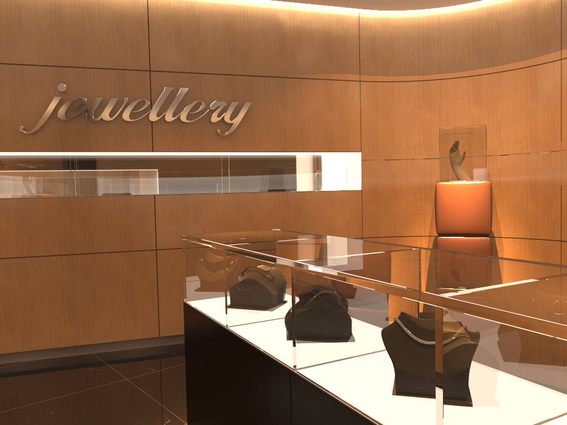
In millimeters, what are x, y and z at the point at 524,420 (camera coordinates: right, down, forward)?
(436, 377, 891)

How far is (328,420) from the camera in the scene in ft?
4.80

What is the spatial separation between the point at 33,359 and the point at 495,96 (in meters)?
5.06

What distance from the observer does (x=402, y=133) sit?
5.28m

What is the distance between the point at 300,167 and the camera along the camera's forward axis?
5.02 metres

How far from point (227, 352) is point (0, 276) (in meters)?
3.01

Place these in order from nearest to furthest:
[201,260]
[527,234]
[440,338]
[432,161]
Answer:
[440,338]
[201,260]
[527,234]
[432,161]

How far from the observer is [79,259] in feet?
14.5

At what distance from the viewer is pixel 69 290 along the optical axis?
4402 mm

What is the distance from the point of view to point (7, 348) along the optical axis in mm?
4267

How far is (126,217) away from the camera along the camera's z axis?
4528mm

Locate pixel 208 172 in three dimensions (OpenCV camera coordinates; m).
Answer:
(-0.73, -0.39, 4.75)

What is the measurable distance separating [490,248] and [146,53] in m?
3.58

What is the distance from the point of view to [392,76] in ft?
17.2

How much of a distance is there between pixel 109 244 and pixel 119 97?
1.35 m

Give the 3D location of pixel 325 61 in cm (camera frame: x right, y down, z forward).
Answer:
(44, -155, 506)

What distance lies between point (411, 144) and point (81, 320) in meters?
3.72

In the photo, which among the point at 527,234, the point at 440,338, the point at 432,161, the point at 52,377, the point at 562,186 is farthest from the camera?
the point at 432,161

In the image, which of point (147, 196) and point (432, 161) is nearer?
point (147, 196)

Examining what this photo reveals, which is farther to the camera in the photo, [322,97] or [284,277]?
[322,97]

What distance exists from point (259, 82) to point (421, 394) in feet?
13.6

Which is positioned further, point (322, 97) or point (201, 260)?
point (322, 97)

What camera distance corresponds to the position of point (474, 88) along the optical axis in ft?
16.6
